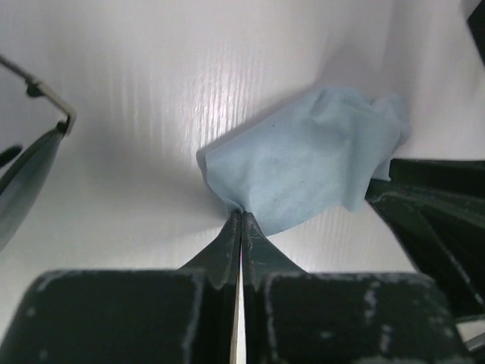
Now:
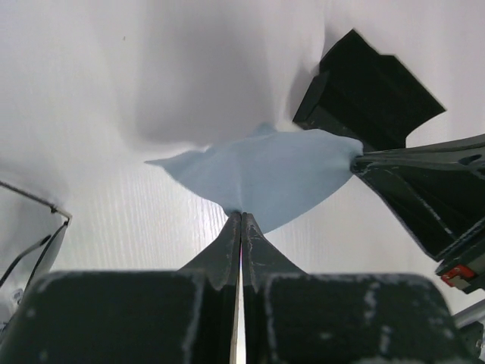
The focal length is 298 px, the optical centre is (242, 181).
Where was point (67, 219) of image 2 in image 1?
[66, 119]
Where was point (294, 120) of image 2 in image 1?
[470, 17]
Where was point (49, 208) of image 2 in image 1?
[25, 89]
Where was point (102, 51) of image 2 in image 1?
out of view
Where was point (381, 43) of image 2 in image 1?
out of view
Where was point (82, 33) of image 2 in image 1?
out of view
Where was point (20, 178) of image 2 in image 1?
out of view
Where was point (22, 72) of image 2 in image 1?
out of view
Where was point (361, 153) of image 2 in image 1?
moved
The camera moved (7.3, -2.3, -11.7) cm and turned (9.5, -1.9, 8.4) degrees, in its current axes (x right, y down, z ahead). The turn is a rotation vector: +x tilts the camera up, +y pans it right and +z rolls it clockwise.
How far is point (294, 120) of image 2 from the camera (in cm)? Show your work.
Same point in image 1: (470, 17)
Lens distortion: too large to triangulate
Depth by eye ≈ 29.5 cm
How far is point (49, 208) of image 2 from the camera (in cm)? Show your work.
Same point in image 1: (25, 89)
Lens distortion: small
With the camera's turn undone = (25, 89) rotated by (-9.5, 1.9, -8.4) degrees = (38, 172)
Shift in y = 172 − 208 = -36 px
Pixels from centre = 172 − 181 = -9 px
Depth = (focal length × move down − pixels from centre × move ahead) / shift = (298 × (-2.3) − (-9) × (-11.7)) / (-36) = (-685.4 − 105.3) / (-36) = -790.7 / (-36) = 22.0 cm
